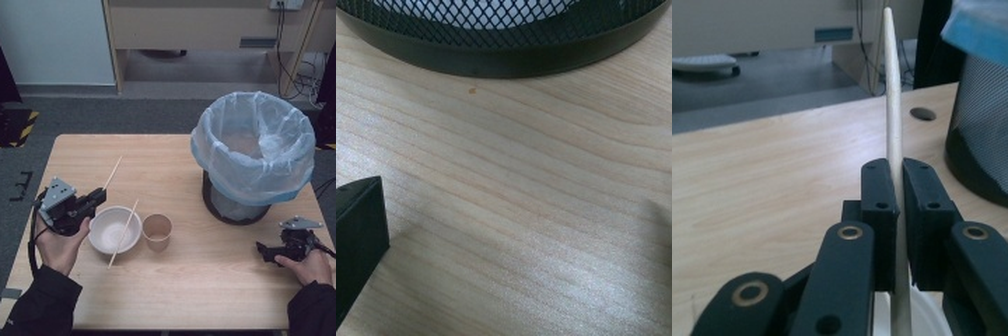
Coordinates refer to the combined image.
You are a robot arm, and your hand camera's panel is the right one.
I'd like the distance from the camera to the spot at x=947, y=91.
I'd estimate 62.3 centimetres.

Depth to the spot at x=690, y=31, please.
Looks like 130.4 centimetres.

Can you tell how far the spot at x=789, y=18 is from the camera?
That's 142.3 centimetres.

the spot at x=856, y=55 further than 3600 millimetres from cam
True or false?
false

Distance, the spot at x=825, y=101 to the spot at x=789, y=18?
I'd say 48.8 centimetres.

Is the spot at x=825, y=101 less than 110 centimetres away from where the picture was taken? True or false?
false

